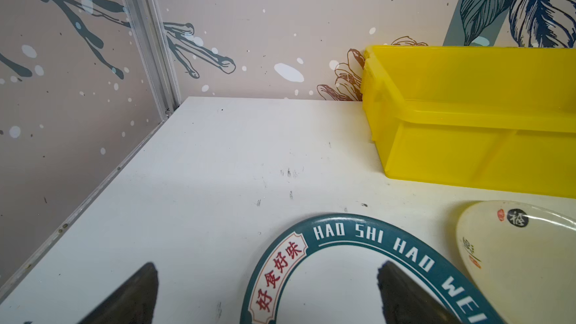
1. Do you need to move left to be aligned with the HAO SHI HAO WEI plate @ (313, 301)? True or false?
false
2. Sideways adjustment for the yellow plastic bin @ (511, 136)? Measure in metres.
right 0.243 metres
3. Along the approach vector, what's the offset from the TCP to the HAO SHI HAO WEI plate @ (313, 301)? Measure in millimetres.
44 millimetres
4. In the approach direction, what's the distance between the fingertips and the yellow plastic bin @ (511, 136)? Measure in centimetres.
13.4 centimetres
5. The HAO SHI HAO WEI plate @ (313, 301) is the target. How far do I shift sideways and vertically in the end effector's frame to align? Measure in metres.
right 0.038 metres, down 0.095 metres
